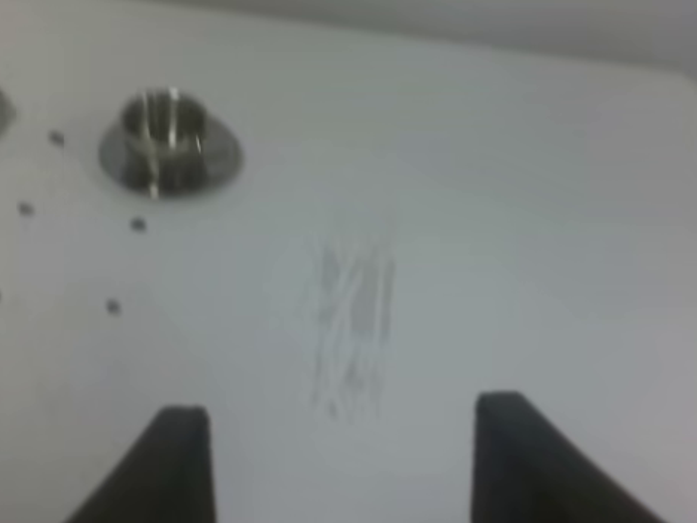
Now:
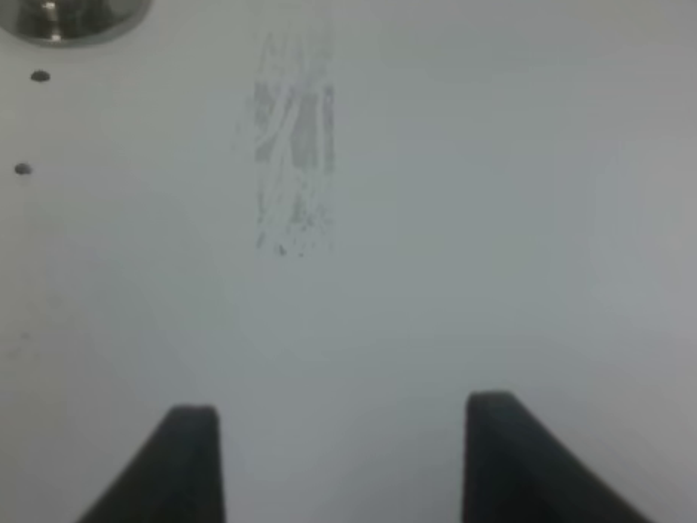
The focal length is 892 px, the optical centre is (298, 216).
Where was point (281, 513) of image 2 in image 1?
out of view
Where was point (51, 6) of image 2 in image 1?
[155, 163]
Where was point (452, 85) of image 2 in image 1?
[502, 274]
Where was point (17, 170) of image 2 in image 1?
[108, 306]
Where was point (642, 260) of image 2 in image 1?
[666, 465]
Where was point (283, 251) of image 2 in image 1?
[334, 412]
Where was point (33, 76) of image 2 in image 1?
[132, 223]
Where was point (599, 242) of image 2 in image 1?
[627, 442]
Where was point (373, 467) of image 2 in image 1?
out of view
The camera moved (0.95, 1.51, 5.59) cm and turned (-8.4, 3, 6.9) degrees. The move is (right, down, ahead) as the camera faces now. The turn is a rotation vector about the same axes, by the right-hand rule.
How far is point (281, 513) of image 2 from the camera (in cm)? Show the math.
Same point in image 1: out of view, so can't triangulate
Depth by eye ≈ 35.2 cm
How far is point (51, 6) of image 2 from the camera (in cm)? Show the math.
Same point in image 1: (155, 163)
Lens distortion: small
With the camera's turn undone = (155, 163) rotated by (8.4, -3, -6.9) degrees = (90, 50)
Parallax in y = 50 - 6 = 44 px
Pixels from centre = 50 - 216 = -166 px
Depth = (focal length · move down - pixels from centre · move ahead) / parallax = (892 · 1.51 - (-166) · 5.59) / 44 = (1346.92 - (-927.94)) / 44 = 2274.86 / 44 = 51.7 cm
